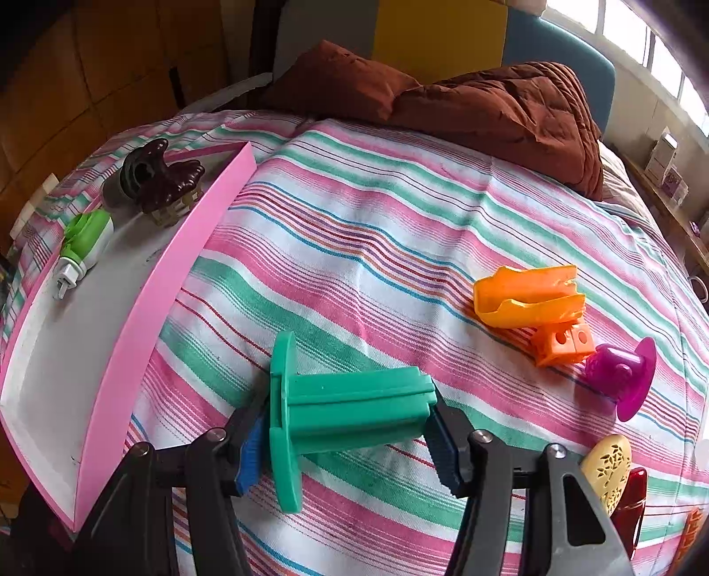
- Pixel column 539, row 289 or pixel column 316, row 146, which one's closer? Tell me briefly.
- Pixel column 539, row 289, I think.
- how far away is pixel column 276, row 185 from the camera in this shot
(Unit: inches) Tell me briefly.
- Looks like 7.6 inches.
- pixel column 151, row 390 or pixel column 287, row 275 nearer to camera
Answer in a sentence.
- Pixel column 151, row 390 is closer.
